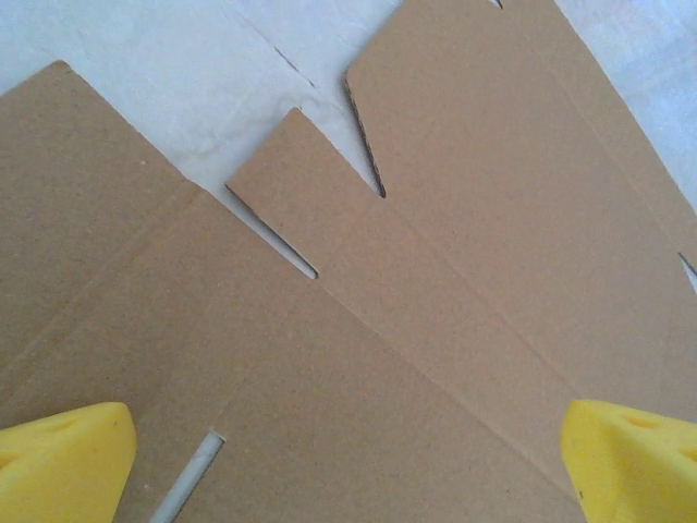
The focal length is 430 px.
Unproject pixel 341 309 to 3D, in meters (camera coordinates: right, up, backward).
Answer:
(0.000, -0.015, -0.134)

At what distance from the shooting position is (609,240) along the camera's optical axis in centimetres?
22.9

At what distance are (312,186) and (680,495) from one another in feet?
0.365

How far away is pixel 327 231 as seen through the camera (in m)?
0.136

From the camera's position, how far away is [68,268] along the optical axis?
3.85 inches

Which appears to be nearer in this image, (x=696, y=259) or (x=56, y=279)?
(x=56, y=279)

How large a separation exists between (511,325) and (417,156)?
3.09 inches

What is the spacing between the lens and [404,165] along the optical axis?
6.26 inches

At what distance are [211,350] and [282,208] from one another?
0.151 ft

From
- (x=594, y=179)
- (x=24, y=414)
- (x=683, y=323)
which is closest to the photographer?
(x=24, y=414)

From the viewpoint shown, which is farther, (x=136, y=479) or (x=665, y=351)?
(x=665, y=351)

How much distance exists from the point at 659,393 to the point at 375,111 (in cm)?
21.5

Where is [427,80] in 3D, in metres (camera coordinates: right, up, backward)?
(0.035, 0.075, -0.174)

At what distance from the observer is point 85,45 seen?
4.26 inches

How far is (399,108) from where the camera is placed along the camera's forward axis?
16.3 centimetres

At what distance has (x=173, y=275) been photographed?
110 millimetres

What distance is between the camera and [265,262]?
0.123m

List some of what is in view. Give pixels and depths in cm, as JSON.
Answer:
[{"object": "cardboard", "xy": [359, 327], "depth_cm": 13.6}]
